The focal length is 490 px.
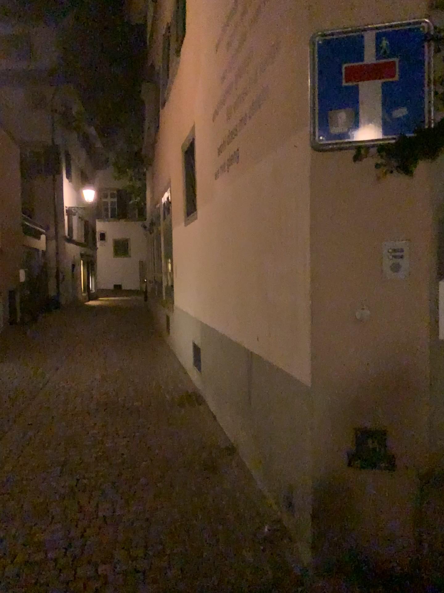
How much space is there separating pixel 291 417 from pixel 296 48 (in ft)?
7.21

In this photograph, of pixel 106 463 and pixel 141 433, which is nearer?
pixel 106 463

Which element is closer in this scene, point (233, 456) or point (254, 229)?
point (254, 229)

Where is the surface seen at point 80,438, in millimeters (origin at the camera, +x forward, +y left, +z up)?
(4594, 1307, -1377)

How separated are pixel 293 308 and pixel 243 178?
1103mm

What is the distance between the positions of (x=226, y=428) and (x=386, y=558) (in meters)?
2.11

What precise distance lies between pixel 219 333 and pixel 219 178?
4.54ft

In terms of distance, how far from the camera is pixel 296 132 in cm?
288

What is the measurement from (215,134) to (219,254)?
3.50ft

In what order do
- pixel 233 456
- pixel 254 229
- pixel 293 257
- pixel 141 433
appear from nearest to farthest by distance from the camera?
1. pixel 293 257
2. pixel 254 229
3. pixel 233 456
4. pixel 141 433

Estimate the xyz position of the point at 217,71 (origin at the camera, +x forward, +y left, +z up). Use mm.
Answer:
(4266, 31, 1888)

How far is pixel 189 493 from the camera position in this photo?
3361mm

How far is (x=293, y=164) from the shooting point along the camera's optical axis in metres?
2.91

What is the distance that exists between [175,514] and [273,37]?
2984 mm

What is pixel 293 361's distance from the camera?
302 cm

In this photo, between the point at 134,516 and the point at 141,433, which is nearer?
the point at 134,516

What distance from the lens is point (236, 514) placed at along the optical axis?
9.94 feet

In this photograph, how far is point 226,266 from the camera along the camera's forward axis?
4188 millimetres

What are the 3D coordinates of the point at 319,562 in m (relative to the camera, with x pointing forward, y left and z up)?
(2.45, -0.49, -1.36)

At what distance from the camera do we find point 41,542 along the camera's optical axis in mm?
2846

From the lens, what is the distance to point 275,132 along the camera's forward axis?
3027 mm

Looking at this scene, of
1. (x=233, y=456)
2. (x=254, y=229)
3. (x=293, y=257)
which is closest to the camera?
(x=293, y=257)

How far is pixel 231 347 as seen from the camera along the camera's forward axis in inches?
163
